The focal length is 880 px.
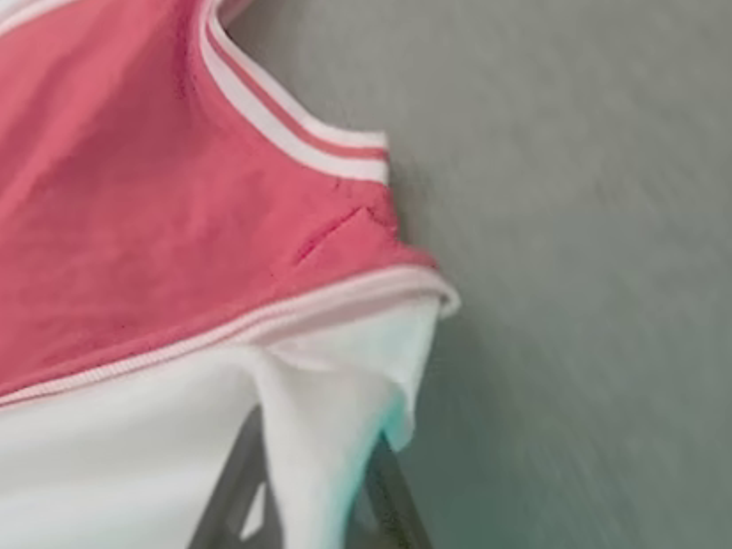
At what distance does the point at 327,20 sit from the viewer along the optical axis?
11.58 inches

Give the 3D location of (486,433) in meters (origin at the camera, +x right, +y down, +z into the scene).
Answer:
(0.026, 0.035, 0.190)

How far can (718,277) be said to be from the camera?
19.1cm

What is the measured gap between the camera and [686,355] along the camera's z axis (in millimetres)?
184

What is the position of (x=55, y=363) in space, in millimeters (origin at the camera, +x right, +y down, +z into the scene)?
(-77, 22, 211)

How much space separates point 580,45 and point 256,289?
0.11 m

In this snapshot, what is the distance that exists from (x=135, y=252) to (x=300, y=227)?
0.155 ft

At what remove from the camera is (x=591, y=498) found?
0.18 m

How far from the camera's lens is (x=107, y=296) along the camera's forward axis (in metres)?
0.23

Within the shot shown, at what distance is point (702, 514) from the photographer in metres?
0.17

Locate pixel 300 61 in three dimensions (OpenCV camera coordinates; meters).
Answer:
(-0.021, -0.068, 0.286)

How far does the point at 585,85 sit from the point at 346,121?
6.7cm

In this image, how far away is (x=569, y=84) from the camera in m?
0.24

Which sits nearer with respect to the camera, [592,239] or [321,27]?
[592,239]

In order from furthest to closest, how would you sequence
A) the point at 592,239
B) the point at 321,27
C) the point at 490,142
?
the point at 321,27 > the point at 490,142 > the point at 592,239

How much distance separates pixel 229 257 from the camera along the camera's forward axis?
227 millimetres

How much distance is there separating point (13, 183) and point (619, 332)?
18.7 centimetres

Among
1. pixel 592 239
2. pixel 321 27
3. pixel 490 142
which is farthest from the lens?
pixel 321 27

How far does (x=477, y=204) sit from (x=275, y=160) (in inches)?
2.29

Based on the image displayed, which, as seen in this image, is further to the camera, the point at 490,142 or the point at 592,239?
the point at 490,142

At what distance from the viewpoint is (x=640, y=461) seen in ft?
0.58

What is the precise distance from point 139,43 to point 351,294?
0.14 m

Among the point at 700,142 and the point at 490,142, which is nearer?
the point at 700,142
